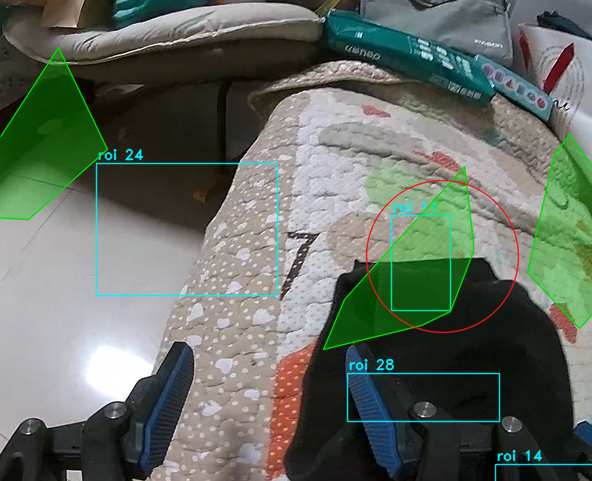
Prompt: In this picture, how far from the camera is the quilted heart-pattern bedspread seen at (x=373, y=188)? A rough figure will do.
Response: 30 cm.

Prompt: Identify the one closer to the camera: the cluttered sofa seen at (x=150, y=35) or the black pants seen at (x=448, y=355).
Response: The black pants.

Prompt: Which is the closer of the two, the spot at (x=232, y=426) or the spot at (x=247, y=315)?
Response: The spot at (x=232, y=426).

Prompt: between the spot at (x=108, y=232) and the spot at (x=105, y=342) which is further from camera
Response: The spot at (x=108, y=232).

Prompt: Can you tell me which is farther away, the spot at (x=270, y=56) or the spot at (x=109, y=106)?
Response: The spot at (x=109, y=106).

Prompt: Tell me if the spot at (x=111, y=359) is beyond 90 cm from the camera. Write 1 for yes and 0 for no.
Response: 0

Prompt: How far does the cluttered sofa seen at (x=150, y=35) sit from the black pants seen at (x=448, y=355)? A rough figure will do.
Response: 54 cm.

